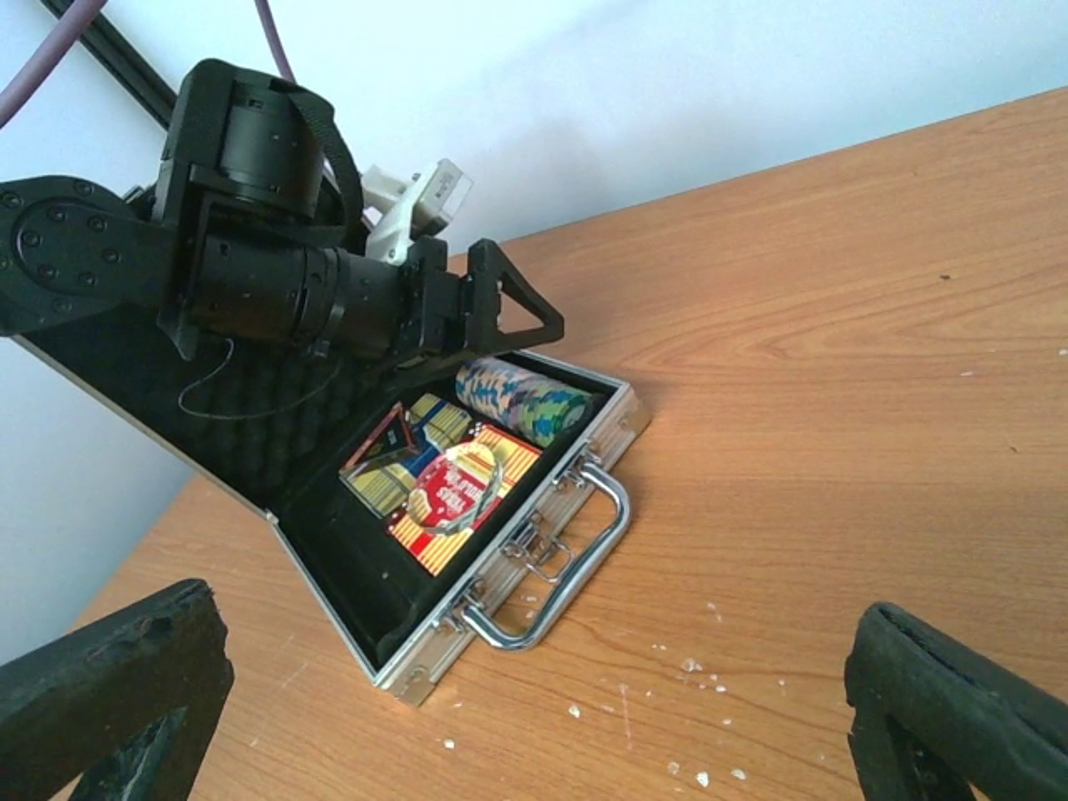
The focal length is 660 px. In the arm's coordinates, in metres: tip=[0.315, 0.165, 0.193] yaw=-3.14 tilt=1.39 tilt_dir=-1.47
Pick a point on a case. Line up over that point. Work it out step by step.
Case: at (406, 621)
Where the gripper would land: below the image
Gap right in the image ≈ -0.168 m
Gap up in the image ≈ 0.130 m
Image right, in the arm's axes = (cos(yaw), sin(yaw)) = (cos(-3.14), sin(-3.14)) = (-1.000, -0.002)
Image up, in the arm's axes = (-sin(yaw), cos(yaw)) = (0.002, -1.000)
Move = gap right · image right + gap up · image up = -0.168 · (-1.000, -0.002) + 0.130 · (0.002, -1.000) = (0.168, -0.130) m
Target = tip + move = (0.315, 0.165) + (0.168, -0.130) = (0.483, 0.035) m
Length of the move = √(0.168² + (-0.130)²) = 0.212 m
Lined up to begin with (within 0.02 m)? 0.212 ≥ 0.02, so no
